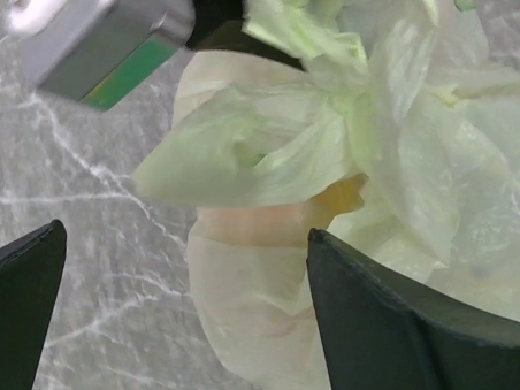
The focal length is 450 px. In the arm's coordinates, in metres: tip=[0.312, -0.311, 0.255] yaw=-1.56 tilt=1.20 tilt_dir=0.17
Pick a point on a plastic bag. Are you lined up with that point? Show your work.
Plastic bag: pixel (400, 60)
Spot straight below the gripper: (278, 274)
Error right in the picture ≈ 0.073 m
Error up in the picture ≈ 0.058 m
Picture right, in the arm's axes = (cos(yaw), sin(yaw)) = (cos(-1.56), sin(-1.56)) = (0.011, -1.000)
Picture up, in the arm's axes = (-sin(yaw), cos(yaw)) = (1.000, 0.011)
Move = error right × picture right + error up × picture up = 0.073 × (0.011, -1.000) + 0.058 × (1.000, 0.011) = (0.059, -0.072) m
Goal = tip + move = (0.312, -0.311) + (0.059, -0.072) = (0.371, -0.383) m
Length of the move = √(0.059² + (-0.072)²) = 0.093 m
Lined up (within 0.02 m)? 0.093 ≥ 0.02, so no
